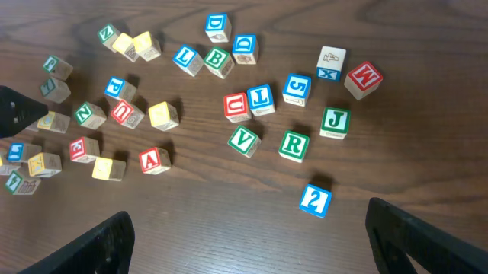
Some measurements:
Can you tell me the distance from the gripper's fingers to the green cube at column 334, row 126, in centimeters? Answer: approximately 23.0 cm
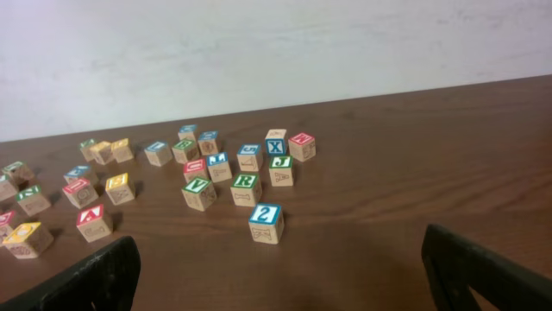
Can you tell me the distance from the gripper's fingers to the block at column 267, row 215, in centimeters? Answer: approximately 20.6 cm
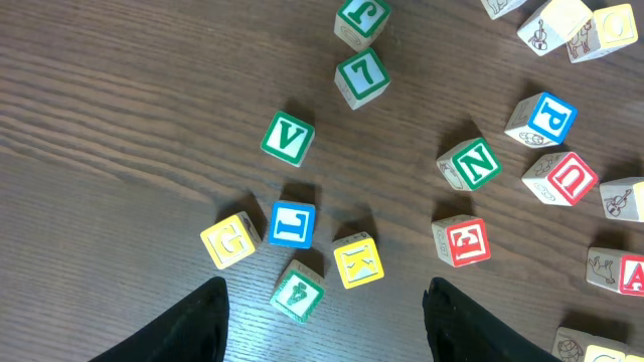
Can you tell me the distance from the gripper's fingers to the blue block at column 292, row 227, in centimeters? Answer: approximately 13.9 cm
